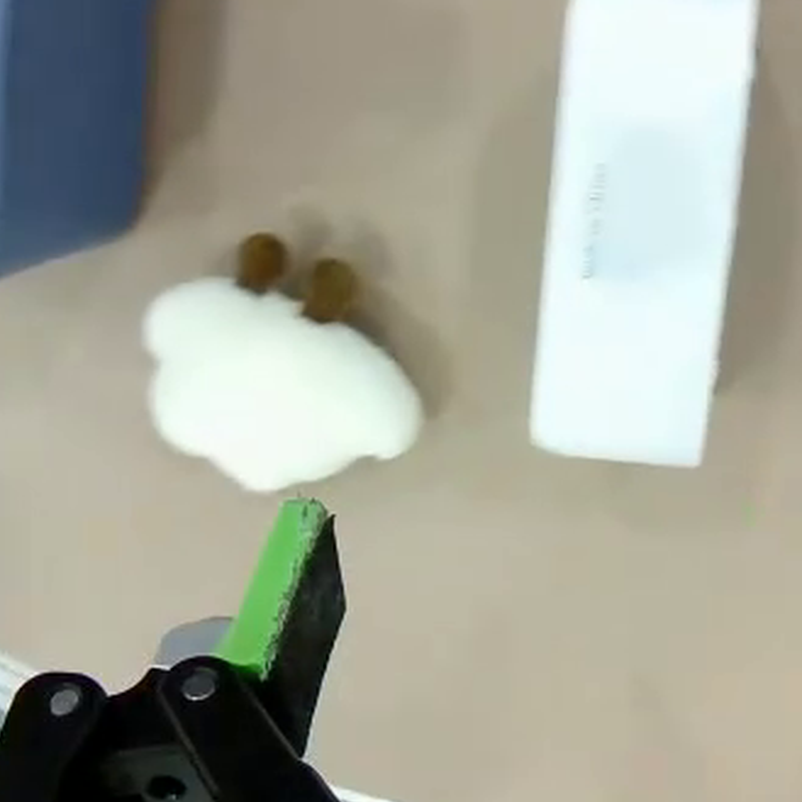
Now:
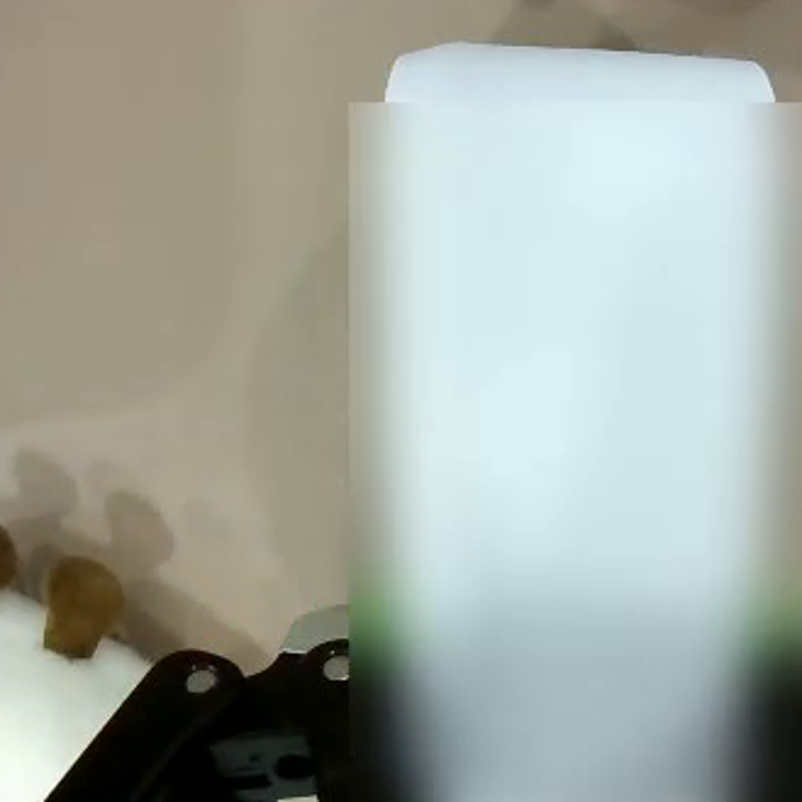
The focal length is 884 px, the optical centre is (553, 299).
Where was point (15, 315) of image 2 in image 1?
[309, 115]
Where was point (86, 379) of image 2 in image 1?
[353, 155]
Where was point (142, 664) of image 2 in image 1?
[361, 338]
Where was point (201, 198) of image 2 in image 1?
[441, 47]
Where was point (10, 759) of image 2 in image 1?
[254, 400]
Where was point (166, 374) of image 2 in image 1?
[407, 152]
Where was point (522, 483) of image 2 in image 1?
[607, 148]
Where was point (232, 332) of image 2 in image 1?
[452, 127]
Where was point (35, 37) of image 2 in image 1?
out of view
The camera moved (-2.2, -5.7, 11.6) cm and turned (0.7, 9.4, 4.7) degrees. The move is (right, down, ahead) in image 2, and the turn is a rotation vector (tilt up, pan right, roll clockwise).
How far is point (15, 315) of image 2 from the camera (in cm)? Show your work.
Same point in image 1: (309, 115)
Lens distortion: too large to triangulate
Depth ≈ 17.3 cm
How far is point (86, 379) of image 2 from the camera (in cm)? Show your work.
Same point in image 1: (353, 155)
Lens distortion: too large to triangulate
Depth ≈ 17.4 cm
